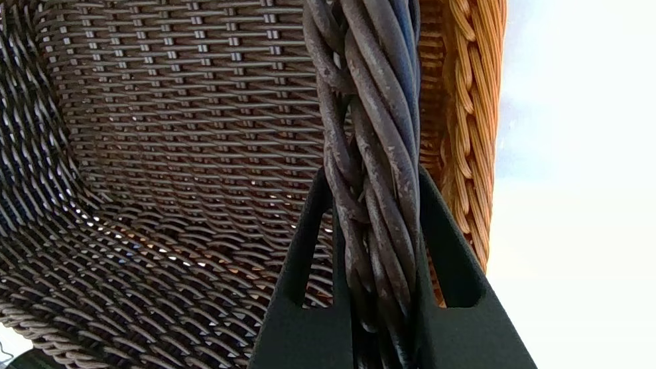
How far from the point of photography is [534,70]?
0.813 ft

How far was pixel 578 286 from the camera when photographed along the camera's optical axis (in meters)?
0.287

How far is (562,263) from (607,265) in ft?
0.083

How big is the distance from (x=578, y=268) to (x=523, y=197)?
6.1cm

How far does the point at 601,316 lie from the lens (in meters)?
0.287

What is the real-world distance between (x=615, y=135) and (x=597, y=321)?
13.3cm

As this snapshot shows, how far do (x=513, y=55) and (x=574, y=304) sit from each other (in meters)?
0.176

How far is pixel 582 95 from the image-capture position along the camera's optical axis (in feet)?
0.791

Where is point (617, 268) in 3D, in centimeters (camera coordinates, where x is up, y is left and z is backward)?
(-5.3, -18.4, -27.0)

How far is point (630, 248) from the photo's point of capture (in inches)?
10.29

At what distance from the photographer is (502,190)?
0.286m

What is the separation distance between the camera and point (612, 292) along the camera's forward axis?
0.911 ft

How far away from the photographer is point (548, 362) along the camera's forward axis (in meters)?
0.322

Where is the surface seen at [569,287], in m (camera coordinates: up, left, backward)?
(-0.070, -0.165, -0.290)

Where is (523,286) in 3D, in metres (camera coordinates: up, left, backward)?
(-0.073, -0.141, -0.307)

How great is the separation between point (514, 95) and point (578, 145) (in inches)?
1.87

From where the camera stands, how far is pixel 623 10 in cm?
21.7

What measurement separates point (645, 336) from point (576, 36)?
20.0cm
